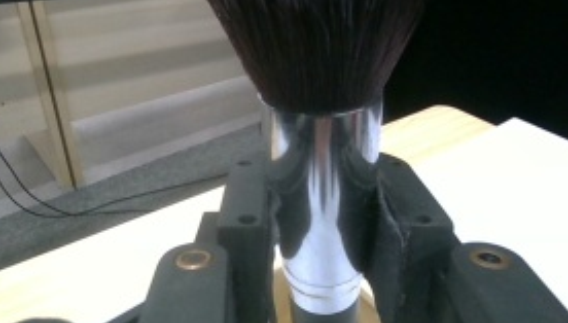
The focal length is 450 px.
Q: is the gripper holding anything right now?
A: Yes, it's gripping a brush by its shiny metal collar.
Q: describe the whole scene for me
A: Two black gripper jaws are clamped on a brush with dark bristles and a shiny silver collar, with a bright white surface and some light wood below. On the left there's a grey floor with thin dark cables and pale panels behind it. The upper right of the background is very dark.
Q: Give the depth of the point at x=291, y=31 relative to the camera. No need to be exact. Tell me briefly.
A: 67 millimetres or so.
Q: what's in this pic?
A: A close-up of a dark-bristled brush with a shiny silver metal collar, held between two black gripper jaws above a light-coloured surface.
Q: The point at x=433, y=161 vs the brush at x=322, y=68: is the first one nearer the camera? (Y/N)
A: N.
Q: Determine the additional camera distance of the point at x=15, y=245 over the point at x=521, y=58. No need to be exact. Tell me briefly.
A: 202 millimetres more distance.
